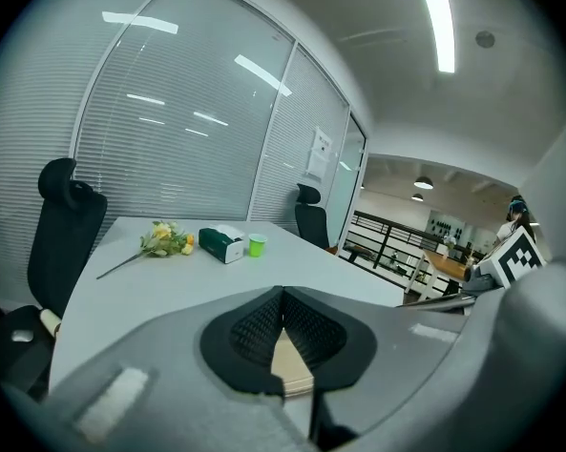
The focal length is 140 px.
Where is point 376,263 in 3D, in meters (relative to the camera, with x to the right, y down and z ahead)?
(1.686, 0.695, 2.323)

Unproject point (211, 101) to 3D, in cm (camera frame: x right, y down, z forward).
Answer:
(-39.8, -69.1, 58.9)

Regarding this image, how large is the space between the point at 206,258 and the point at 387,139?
3.128 m

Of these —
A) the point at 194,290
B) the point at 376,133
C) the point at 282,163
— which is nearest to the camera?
the point at 194,290

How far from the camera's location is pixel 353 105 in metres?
1.491

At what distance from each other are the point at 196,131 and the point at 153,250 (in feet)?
2.121

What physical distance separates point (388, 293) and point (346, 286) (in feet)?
0.645

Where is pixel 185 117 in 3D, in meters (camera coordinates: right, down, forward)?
(-0.505, -0.558, 0.545)

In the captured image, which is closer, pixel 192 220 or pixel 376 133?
pixel 192 220

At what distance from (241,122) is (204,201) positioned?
0.547 meters

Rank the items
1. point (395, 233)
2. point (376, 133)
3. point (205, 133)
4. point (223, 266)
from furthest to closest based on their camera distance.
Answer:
point (395, 233) → point (376, 133) → point (205, 133) → point (223, 266)

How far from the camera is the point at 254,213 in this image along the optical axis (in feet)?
3.465

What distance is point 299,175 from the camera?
49.77 inches

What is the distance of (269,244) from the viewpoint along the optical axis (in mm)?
709

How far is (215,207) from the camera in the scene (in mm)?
838

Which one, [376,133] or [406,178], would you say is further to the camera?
[406,178]

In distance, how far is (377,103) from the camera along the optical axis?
2.030 meters

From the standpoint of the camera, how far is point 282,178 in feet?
3.724

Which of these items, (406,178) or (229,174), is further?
(406,178)

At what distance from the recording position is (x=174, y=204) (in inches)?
26.23

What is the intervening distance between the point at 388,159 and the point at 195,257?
3.206 meters

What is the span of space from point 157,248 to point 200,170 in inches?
20.87

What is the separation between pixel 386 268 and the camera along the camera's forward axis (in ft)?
7.991
